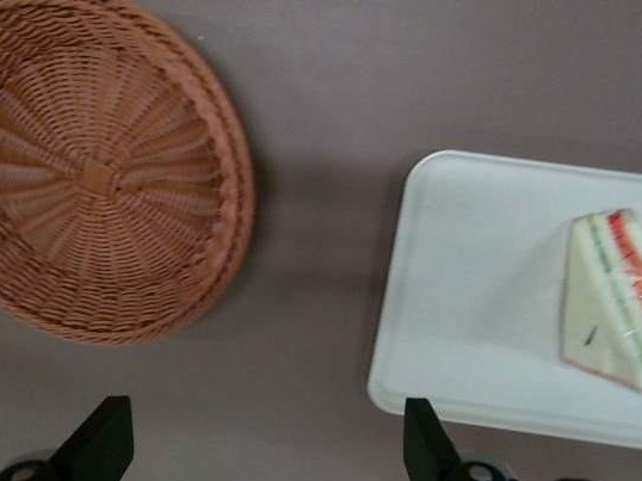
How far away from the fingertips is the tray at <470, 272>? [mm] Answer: I estimate 309 mm.
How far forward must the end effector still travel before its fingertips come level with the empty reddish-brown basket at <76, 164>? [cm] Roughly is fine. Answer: About 27 cm.
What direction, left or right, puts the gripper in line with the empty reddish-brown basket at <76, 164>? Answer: Left, that's it.
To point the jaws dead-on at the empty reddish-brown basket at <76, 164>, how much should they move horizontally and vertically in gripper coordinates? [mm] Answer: Shift 191 mm to the left and 90 mm up.
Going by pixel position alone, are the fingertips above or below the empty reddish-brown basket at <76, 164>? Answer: The fingertips appear below the empty reddish-brown basket at <76, 164> in the picture.
